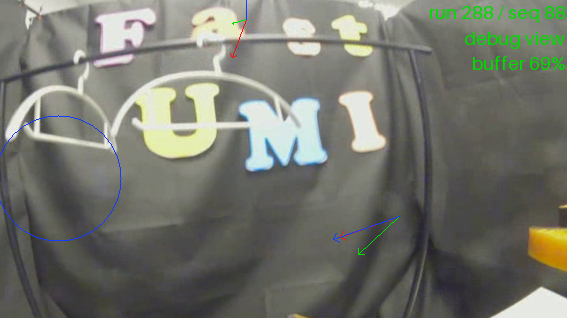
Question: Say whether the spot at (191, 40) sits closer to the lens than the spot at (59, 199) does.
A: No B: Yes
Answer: B

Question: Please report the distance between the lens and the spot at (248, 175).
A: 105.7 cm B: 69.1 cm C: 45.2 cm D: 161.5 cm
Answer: A

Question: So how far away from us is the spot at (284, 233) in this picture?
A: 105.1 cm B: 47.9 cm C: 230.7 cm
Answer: A

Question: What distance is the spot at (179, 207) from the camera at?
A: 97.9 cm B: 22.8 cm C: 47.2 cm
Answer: A

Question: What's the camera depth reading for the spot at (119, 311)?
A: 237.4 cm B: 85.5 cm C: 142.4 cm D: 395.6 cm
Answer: B

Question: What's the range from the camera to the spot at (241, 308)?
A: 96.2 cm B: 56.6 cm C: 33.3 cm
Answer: A

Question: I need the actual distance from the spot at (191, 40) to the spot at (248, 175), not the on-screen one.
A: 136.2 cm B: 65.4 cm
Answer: B

